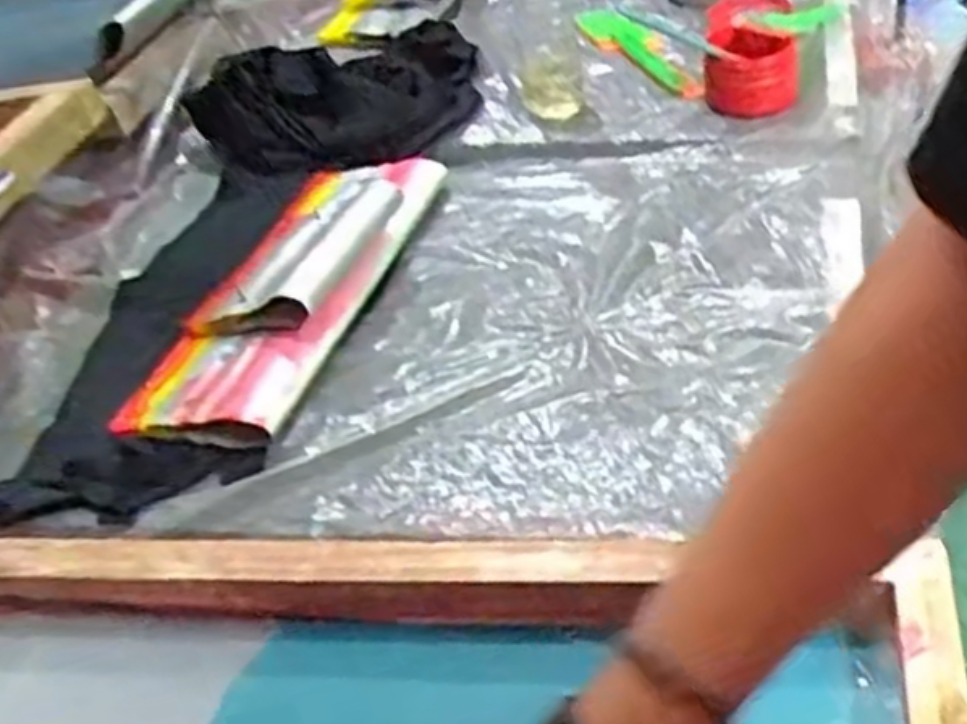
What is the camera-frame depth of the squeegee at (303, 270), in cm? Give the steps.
Edges: (109, 430), (446, 168)
Real size across the view: about 33.7 cm
Size in the image = sqrt((446 - 109)^2 + (430 - 168)^2) = 427 px
Focal length: about 1120 px
Depth = focal length * real size / size in the image = 1120 * 33.7 / 427 = 88.4 cm
